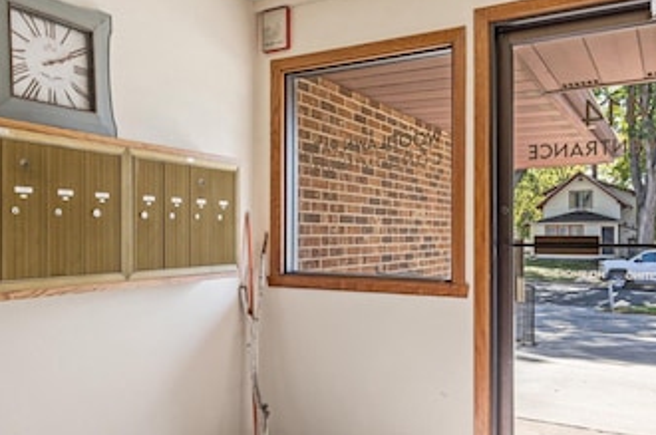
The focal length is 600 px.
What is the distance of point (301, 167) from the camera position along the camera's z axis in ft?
10.9

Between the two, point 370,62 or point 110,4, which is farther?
point 370,62

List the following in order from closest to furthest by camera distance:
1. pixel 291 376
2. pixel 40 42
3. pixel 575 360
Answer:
pixel 40 42, pixel 575 360, pixel 291 376

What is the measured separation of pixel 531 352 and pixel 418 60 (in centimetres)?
150

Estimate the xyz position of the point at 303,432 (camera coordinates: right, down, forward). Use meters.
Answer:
(-0.13, 1.13, 3.18)

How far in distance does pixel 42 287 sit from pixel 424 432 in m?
1.79

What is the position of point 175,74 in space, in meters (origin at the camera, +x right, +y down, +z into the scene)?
(-0.70, -0.67, 2.84)

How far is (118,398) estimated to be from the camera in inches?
99.8

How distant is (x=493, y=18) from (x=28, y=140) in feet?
6.38

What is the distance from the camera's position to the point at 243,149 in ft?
10.7

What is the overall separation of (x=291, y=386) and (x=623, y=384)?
1.62 meters

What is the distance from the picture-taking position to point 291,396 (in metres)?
3.20

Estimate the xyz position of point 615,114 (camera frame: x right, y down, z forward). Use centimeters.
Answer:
(122, -44, 252)

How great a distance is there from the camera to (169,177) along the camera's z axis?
2555 millimetres

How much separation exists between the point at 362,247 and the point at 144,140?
4.35ft

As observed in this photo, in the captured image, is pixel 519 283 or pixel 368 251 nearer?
pixel 519 283

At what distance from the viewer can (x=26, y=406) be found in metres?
2.19

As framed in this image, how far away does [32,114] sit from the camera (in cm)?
215

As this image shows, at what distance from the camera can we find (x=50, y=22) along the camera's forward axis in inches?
89.0

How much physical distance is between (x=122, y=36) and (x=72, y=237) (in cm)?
93

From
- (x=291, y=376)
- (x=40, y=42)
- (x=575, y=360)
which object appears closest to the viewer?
(x=40, y=42)

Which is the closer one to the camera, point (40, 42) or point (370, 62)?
point (40, 42)

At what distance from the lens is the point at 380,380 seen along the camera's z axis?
9.66ft
